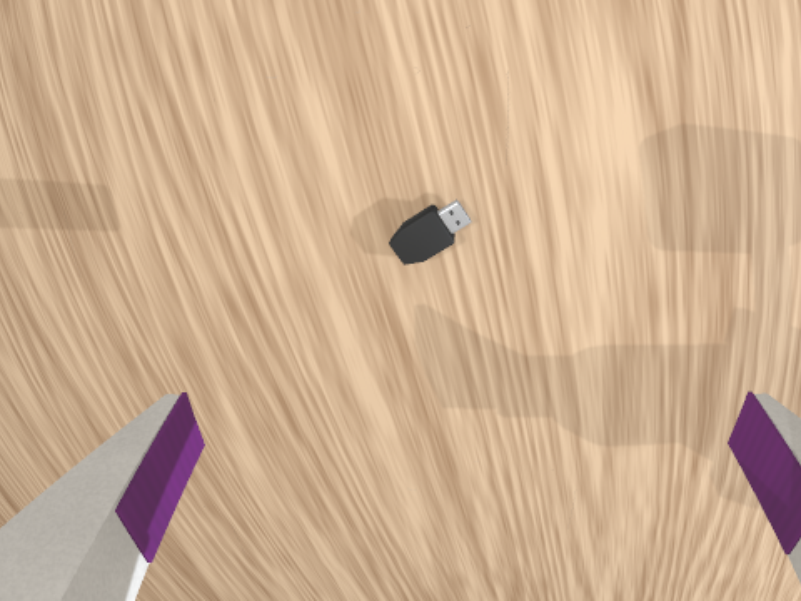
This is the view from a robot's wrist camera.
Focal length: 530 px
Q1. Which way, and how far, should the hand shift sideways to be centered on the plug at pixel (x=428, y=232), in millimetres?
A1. 10 left

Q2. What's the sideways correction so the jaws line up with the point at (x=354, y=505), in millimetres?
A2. 47 left

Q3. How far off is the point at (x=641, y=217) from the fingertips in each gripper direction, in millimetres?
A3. 56 right / 12 up / 80 forward

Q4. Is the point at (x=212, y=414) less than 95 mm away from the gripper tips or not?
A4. no

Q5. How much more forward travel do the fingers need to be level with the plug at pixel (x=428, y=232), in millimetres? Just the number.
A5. 74

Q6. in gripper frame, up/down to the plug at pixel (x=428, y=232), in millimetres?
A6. 8 up

